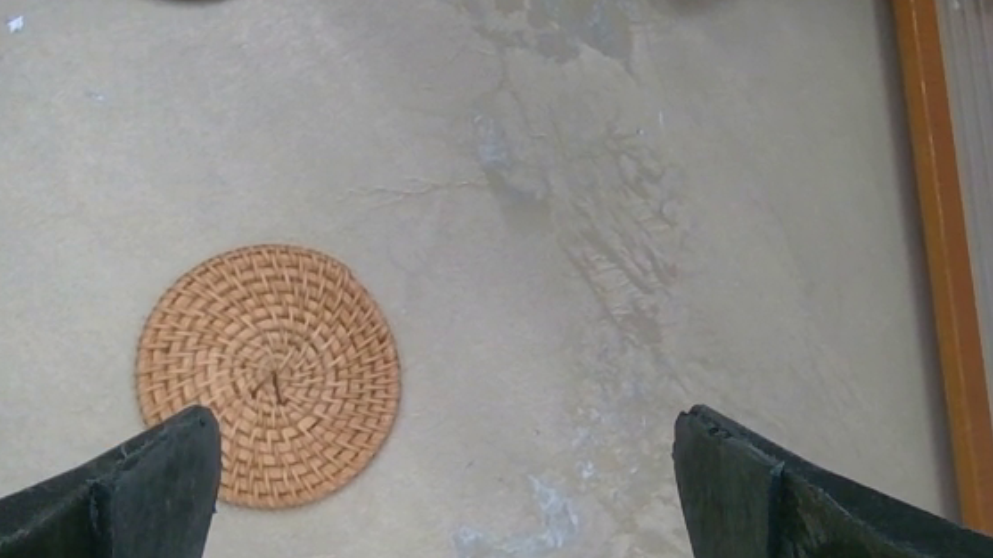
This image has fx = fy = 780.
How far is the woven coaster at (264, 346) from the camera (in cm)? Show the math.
True span ≈ 10.0 cm
Edges: (179, 278), (366, 465)
Span in the image = √((366 - 179)² + (465 - 278)²) = 264 px
Distance from the camera = focal length × true span / span in the image = 780 × 10.0 / 264 = 29.5 cm
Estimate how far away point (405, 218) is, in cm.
31.4
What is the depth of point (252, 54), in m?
0.302
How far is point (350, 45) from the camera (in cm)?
31.2
